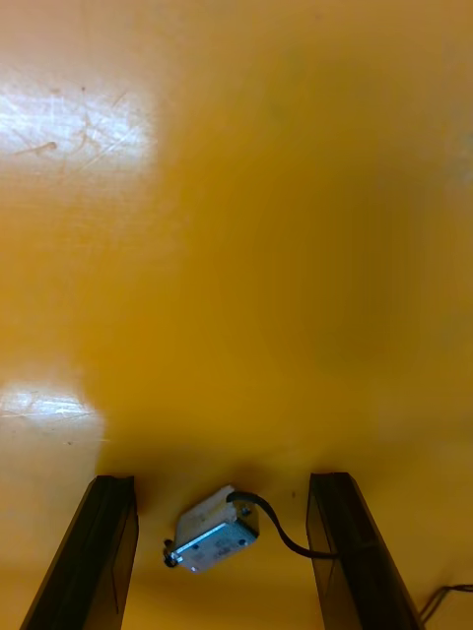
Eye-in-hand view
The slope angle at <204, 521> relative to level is 84 degrees.
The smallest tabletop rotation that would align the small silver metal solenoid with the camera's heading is 56 degrees.
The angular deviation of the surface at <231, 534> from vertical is 87 degrees.
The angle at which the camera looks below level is 67 degrees.
